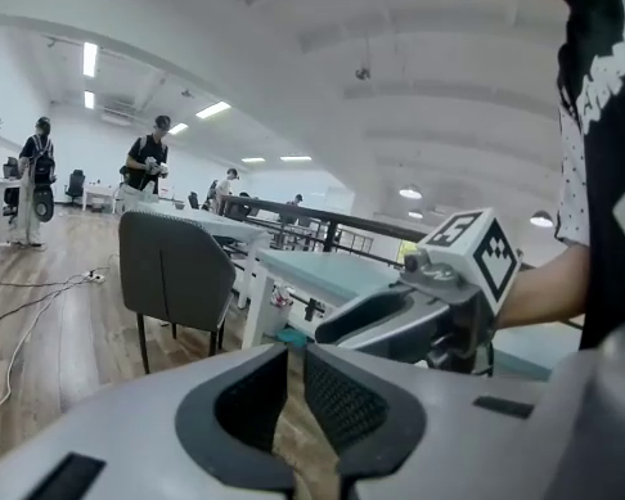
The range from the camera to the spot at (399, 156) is 17.3 ft.
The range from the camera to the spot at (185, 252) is 1.7 ft.
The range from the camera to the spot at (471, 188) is 17.0 ft.
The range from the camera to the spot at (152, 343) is 2.9 ft.
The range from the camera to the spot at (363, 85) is 10.4 ft.
